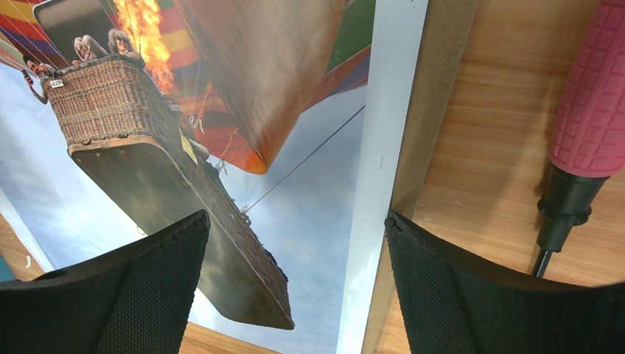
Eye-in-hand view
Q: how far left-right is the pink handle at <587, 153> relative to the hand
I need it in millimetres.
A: About 95 mm right.
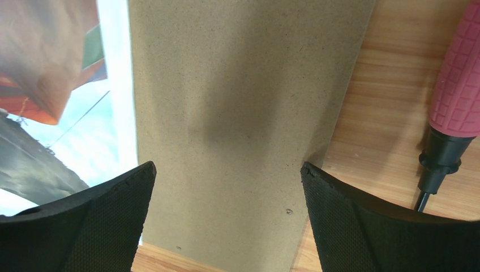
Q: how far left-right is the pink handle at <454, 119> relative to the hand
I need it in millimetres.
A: About 98 mm right.
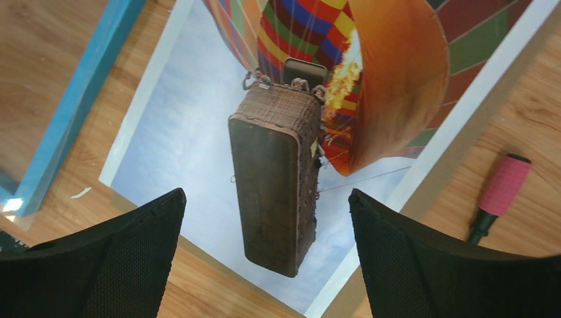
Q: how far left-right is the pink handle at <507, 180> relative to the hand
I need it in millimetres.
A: About 208 mm right.
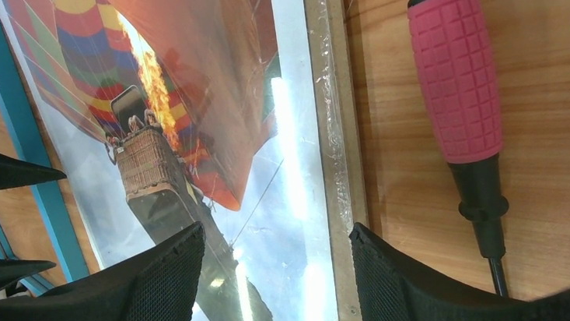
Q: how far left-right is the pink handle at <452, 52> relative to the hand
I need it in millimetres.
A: About 52 mm right.
